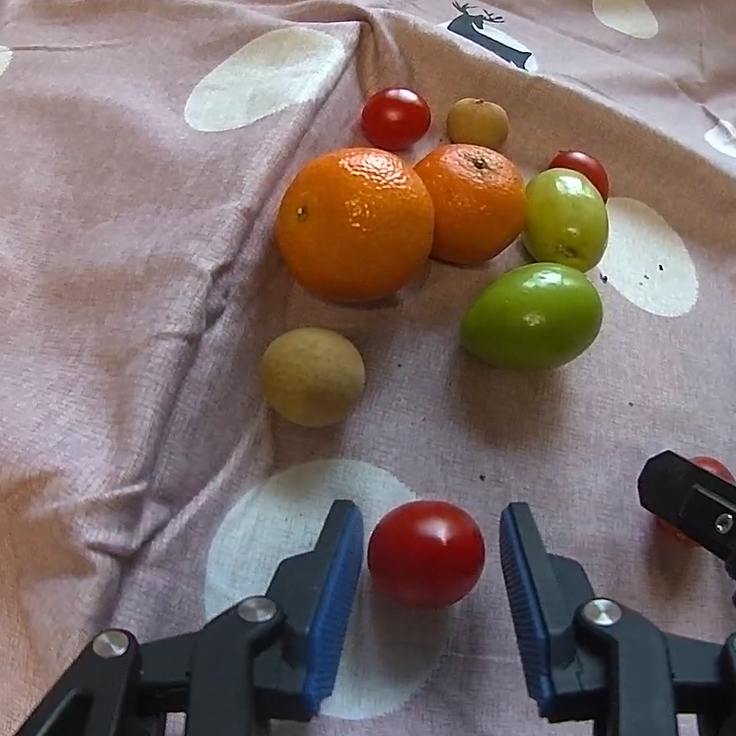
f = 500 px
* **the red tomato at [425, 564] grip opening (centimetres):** 3
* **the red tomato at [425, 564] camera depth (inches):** 4
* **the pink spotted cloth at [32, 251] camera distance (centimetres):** 12
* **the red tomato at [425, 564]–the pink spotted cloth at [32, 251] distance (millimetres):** 156
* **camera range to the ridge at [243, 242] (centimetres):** 12
